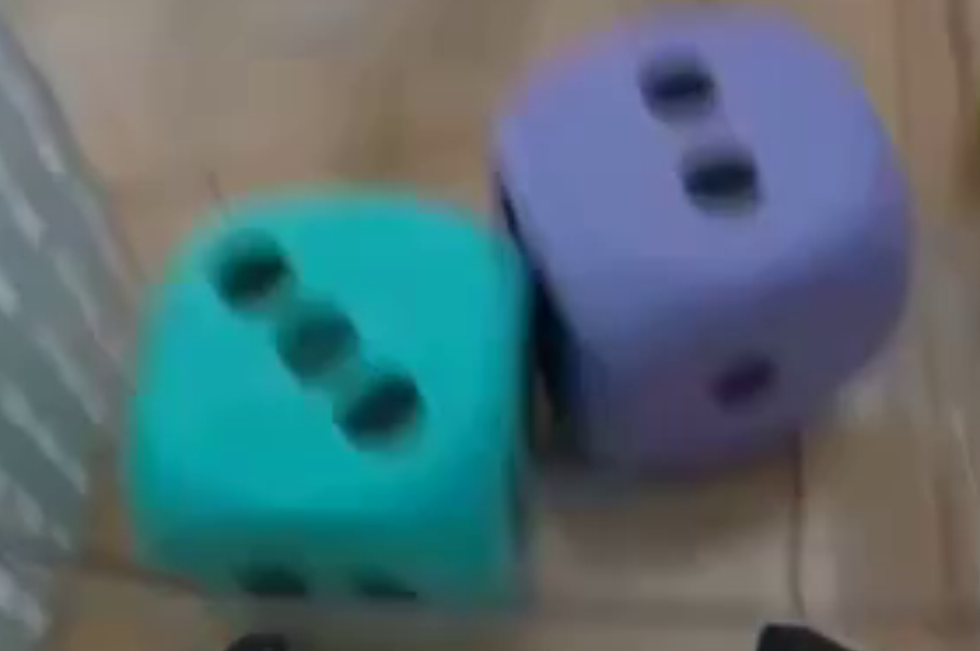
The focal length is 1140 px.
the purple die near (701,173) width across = 3 inches
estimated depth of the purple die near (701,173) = 10 inches
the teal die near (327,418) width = 3 inches
